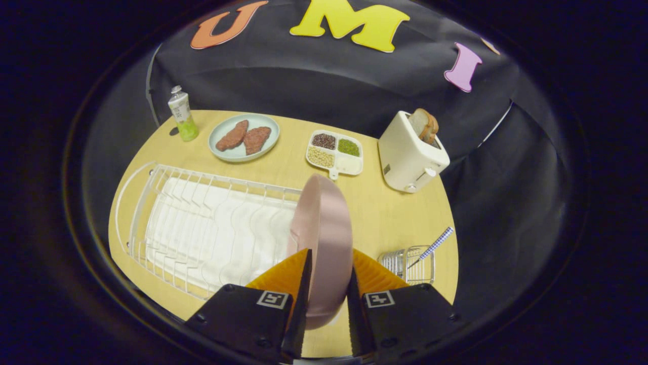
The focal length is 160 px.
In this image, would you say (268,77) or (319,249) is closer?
(319,249)

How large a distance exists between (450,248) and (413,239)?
19.9 cm

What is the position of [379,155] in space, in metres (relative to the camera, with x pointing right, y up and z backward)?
(0.178, 0.124, -0.545)

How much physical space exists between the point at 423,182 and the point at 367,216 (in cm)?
19.0

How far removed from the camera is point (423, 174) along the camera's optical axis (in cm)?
36.8

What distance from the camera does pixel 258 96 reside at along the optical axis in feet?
1.592

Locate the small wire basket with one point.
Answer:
(409,260)

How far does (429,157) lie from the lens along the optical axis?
33.0cm

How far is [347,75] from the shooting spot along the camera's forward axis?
42.9cm

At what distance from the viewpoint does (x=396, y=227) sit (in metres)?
0.402

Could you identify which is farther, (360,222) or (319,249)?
(360,222)

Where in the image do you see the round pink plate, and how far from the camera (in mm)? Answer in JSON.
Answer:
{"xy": [324, 238], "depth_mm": 100}

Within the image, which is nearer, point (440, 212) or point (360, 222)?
point (360, 222)

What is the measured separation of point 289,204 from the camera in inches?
13.86

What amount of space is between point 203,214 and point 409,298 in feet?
1.247

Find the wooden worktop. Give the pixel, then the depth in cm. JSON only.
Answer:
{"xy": [385, 213], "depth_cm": 42.1}

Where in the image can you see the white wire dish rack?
(202, 223)

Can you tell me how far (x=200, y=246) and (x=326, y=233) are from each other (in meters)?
0.306

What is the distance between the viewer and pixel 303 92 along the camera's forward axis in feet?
1.613

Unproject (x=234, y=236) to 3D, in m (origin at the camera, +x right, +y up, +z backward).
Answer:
(-0.189, -0.115, -0.272)

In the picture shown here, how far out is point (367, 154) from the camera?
536 millimetres
